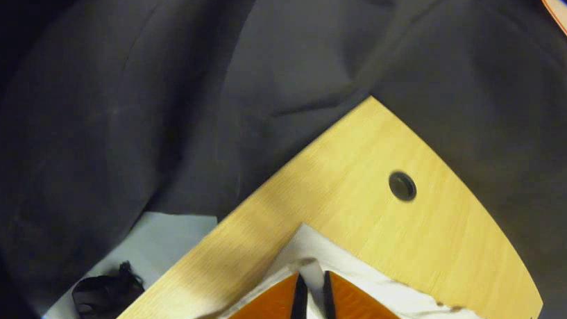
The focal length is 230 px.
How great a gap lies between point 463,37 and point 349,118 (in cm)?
24.5

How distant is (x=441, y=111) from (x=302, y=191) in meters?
0.299

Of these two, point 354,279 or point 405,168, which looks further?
point 405,168

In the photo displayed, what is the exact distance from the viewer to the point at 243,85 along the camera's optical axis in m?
0.305

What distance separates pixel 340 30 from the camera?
24.0 centimetres

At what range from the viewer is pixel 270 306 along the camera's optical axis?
85mm

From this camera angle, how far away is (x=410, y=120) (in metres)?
0.370

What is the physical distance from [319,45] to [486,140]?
1.090 ft

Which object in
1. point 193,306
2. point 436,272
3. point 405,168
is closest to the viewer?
point 193,306

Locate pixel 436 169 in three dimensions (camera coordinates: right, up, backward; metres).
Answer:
(0.276, -0.016, -0.328)

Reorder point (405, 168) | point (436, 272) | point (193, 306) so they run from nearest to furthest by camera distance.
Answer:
point (193, 306)
point (436, 272)
point (405, 168)

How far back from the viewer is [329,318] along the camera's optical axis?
0.232ft

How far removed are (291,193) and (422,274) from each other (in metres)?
0.221

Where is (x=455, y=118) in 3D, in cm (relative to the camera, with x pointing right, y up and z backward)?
(29.6, 9.2, -29.4)

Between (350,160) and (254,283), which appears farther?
(350,160)

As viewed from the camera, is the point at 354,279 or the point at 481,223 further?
the point at 481,223

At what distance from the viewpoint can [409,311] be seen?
0.581 ft

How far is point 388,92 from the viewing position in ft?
1.188

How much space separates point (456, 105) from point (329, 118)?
0.227m

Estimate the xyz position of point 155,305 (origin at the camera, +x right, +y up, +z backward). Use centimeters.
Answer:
(-13.0, -14.6, -13.6)

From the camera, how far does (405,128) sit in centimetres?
36.3

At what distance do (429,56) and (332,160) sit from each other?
24.8 centimetres

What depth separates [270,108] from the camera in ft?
1.125
